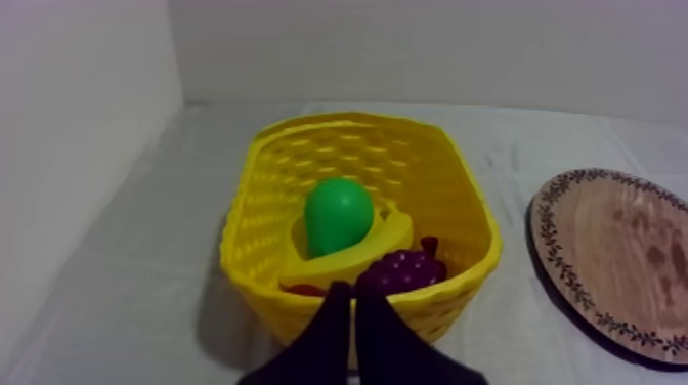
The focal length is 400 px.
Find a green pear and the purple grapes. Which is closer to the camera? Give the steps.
Green pear: at (338, 216), depth: about 34.5 cm
Purple grapes: at (401, 271), depth: about 29.0 cm
Comparison: 29.0 < 34.5
Answer: purple grapes
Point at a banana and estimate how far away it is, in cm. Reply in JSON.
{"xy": [394, 233], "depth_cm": 35.0}
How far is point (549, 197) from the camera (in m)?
0.449
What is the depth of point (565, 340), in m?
0.295
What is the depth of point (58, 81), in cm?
36.7
